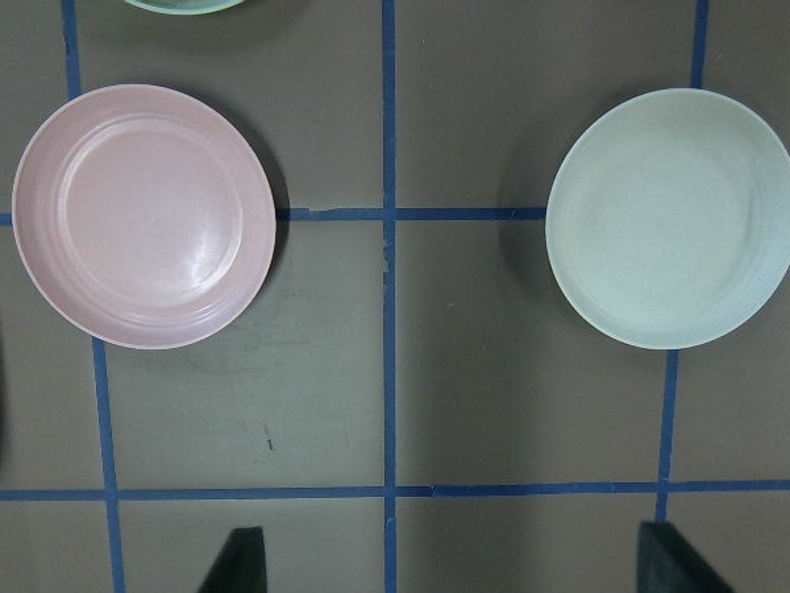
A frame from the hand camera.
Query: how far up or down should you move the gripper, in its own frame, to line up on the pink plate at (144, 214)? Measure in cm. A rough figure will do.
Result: Shift 10 centimetres up.
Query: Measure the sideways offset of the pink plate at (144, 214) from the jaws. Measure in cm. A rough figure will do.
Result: Probably 22 centimetres to the left.
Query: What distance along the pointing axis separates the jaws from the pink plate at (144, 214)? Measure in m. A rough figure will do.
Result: Around 0.34 metres forward.
